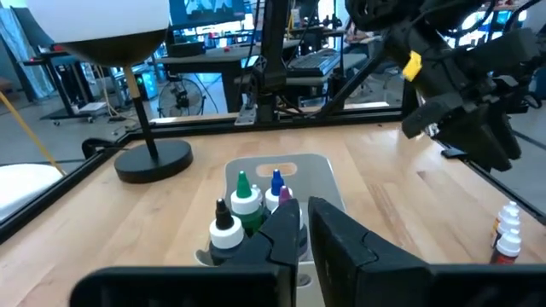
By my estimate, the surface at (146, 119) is 54 cm from the camera.
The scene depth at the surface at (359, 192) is 45 cm.
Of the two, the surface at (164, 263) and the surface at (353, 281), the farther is the surface at (164, 263).
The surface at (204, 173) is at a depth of 54 cm.
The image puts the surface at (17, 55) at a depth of 422 cm.
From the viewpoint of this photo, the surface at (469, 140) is 30 cm away.
